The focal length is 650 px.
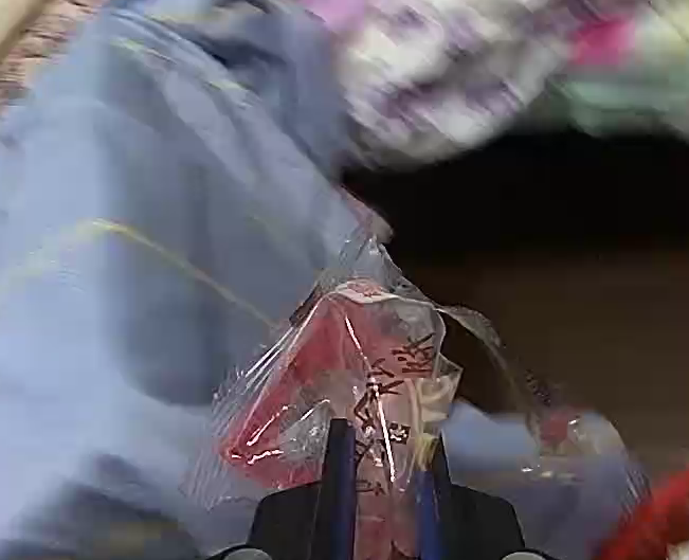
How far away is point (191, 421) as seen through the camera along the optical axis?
20.1 cm

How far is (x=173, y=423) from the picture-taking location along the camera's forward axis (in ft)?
0.65

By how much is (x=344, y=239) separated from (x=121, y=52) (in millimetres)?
242

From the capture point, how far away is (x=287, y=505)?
98 millimetres

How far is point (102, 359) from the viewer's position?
212mm

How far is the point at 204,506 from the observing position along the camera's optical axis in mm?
191

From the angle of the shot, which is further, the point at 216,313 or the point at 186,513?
the point at 216,313

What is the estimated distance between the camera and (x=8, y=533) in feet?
0.64

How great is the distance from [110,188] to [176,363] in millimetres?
110

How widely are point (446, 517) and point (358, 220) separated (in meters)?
0.48

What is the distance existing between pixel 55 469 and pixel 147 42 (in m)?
0.42

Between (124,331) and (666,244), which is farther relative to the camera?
(666,244)

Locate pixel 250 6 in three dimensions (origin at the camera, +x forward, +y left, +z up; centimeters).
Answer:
(54.0, 8.6, 24.2)

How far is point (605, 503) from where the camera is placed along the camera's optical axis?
33.0 cm

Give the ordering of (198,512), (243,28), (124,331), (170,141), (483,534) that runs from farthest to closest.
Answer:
(243,28)
(170,141)
(124,331)
(198,512)
(483,534)

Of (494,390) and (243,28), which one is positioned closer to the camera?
(243,28)

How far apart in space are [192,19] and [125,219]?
1.076 feet

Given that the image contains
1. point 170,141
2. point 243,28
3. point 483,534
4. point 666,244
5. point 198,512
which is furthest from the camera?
point 666,244

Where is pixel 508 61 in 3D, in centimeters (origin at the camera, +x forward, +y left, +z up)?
(48.8, -12.9, 17.4)

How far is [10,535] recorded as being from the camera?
19.6cm

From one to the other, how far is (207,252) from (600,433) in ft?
0.76

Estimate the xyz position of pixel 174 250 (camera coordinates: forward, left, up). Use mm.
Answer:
(291, 78, 13)

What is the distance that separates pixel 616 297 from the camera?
66.3cm
